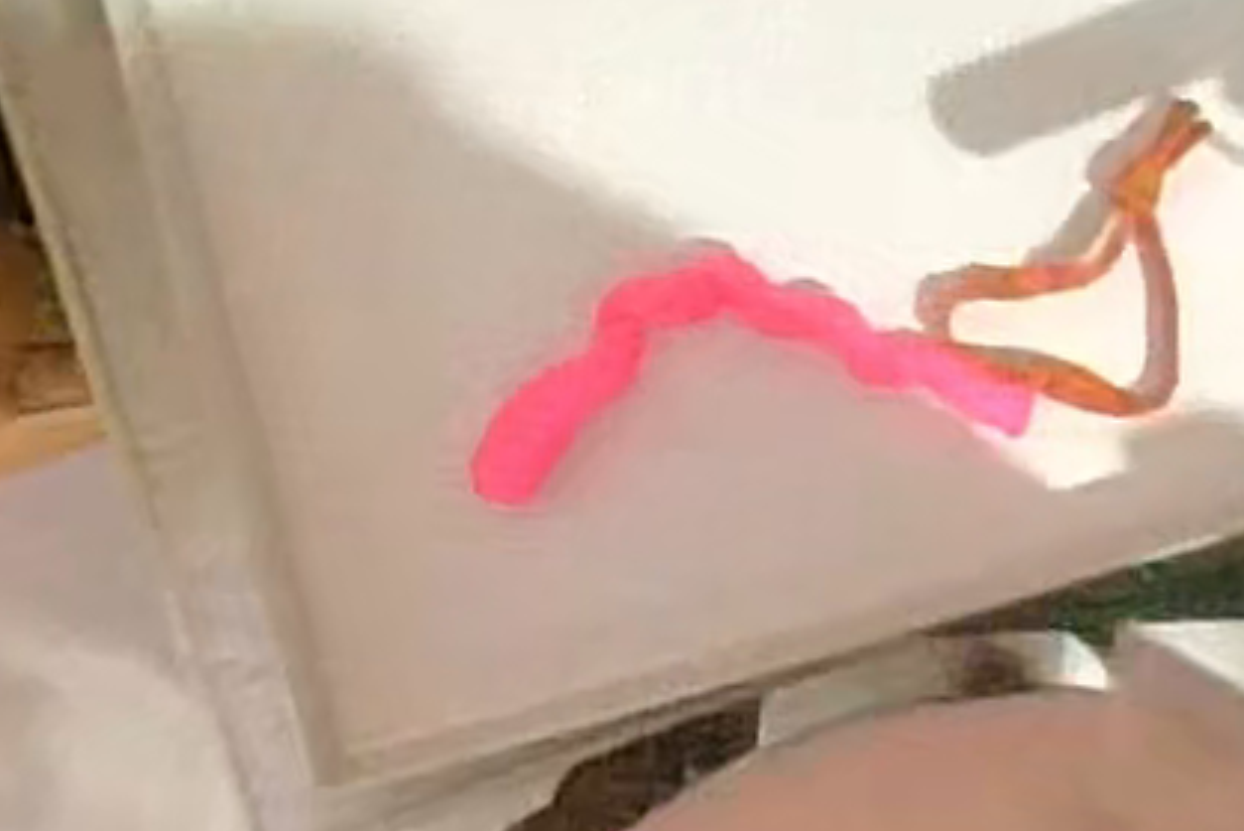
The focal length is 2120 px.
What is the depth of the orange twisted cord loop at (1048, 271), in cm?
51.0
